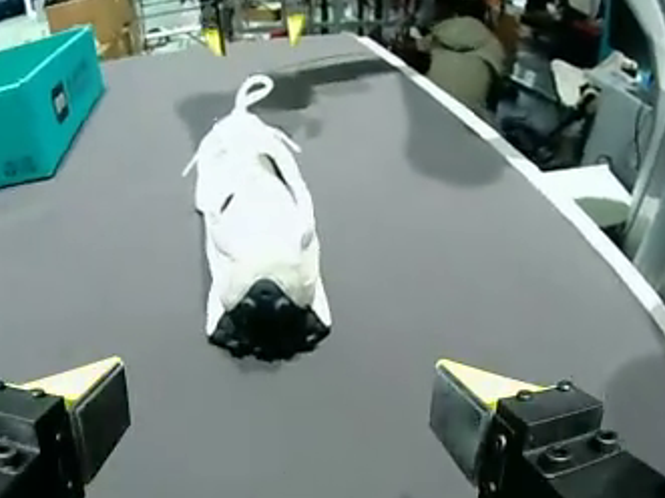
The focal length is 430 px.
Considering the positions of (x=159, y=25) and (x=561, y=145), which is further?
(x=159, y=25)

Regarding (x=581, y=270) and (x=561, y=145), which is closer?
(x=581, y=270)

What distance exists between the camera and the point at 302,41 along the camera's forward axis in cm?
98.8

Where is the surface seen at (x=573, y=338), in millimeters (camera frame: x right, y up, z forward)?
(204, -79, 313)

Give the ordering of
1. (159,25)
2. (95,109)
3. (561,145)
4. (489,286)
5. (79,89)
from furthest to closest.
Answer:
(159,25) → (561,145) → (95,109) → (79,89) → (489,286)

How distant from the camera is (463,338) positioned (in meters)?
0.318

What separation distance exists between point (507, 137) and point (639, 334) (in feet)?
7.268

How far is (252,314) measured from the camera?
0.261 metres

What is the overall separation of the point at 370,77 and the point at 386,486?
0.720 meters

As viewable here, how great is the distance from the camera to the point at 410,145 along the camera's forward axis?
0.555 metres

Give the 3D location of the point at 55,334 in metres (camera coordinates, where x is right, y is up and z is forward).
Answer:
(-0.229, -0.077, 0.297)

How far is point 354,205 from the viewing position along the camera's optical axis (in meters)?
0.445

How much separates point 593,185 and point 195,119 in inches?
36.96

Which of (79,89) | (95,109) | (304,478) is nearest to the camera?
(304,478)

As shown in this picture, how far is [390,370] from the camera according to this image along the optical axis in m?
0.295

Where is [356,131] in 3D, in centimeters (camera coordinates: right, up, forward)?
(3.5, 16.4, 58.1)

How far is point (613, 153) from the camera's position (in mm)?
1037

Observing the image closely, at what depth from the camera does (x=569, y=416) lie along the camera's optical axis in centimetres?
7.3

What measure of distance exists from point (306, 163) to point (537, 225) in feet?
0.925

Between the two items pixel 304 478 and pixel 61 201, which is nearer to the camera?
pixel 304 478

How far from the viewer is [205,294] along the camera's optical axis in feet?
1.132

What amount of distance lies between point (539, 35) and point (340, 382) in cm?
489.3

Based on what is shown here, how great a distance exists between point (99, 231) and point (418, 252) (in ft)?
1.068
